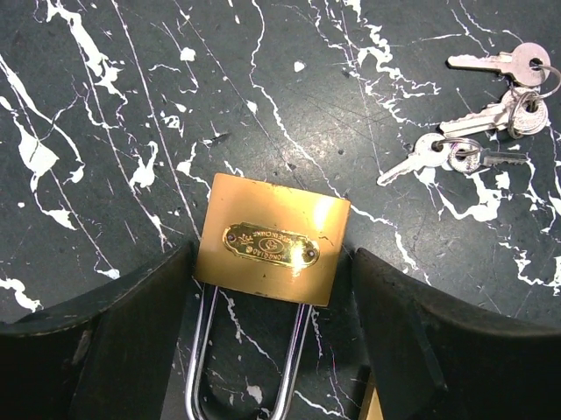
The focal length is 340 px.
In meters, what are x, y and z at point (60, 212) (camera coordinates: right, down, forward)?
(-0.095, 0.000, 0.151)

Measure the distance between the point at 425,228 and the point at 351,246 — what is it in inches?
1.34

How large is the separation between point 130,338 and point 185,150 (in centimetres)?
8.6

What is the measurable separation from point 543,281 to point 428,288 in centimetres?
9.5

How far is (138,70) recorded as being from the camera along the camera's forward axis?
149 millimetres

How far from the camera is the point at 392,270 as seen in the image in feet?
0.37

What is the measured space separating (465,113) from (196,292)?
5.63 inches

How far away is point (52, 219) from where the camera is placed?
0.496ft

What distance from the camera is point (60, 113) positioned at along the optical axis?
150mm

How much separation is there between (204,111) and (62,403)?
11.8 cm

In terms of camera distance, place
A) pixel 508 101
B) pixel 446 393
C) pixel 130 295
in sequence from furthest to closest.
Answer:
pixel 508 101 → pixel 130 295 → pixel 446 393

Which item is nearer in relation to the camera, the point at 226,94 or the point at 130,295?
the point at 130,295

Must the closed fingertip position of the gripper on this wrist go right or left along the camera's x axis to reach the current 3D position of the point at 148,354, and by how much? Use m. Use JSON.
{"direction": "left", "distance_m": 0.036}

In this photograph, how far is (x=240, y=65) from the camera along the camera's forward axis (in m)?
0.15

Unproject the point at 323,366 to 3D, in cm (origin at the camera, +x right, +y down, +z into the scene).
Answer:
(2.2, 6.9, 15.4)

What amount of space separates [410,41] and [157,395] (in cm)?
17.1

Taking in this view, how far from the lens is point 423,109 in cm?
15.0

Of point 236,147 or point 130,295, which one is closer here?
point 130,295

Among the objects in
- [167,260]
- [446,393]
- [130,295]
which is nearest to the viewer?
[446,393]

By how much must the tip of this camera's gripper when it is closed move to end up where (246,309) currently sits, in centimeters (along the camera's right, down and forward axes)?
(-1.0, 2.4, 0.3)

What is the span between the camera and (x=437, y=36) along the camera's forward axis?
149 mm

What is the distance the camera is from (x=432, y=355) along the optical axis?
2.90 inches

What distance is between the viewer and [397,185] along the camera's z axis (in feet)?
0.50

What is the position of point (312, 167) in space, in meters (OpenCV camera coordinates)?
(0.017, -0.020, 0.151)

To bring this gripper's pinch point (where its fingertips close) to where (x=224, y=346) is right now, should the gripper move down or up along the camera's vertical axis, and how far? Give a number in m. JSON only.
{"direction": "down", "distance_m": 0.041}

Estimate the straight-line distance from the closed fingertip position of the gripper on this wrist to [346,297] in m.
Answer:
0.04
